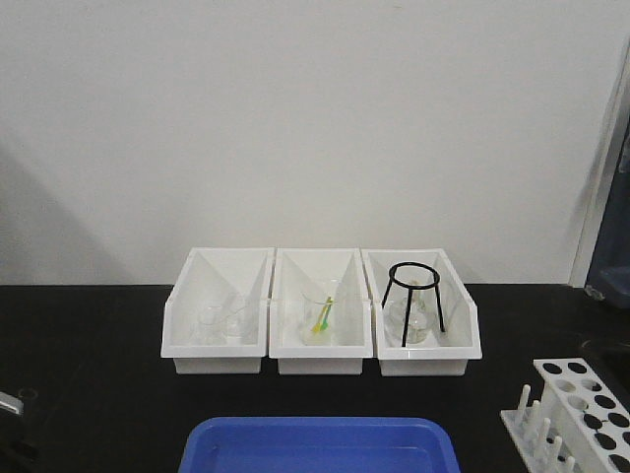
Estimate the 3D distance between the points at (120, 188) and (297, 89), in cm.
38.6
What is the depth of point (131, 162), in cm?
90.0
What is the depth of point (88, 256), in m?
0.985
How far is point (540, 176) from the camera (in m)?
0.921
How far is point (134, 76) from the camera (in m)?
0.839
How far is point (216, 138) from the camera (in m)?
0.875
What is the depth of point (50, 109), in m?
0.854
